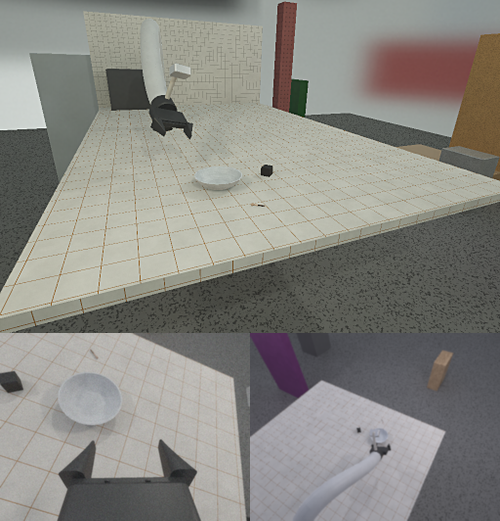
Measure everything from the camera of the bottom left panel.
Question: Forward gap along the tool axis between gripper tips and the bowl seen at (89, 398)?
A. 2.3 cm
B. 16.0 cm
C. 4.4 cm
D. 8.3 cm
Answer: B. 16.0 cm

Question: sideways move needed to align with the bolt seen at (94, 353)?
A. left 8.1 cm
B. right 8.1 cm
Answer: A. left 8.1 cm

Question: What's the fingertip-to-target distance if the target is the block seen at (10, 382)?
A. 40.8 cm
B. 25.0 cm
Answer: B. 25.0 cm

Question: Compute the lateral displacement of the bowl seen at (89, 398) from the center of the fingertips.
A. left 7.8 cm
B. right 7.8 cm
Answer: A. left 7.8 cm

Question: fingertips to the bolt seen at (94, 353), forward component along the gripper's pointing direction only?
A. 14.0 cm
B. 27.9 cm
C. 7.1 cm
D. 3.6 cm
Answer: B. 27.9 cm

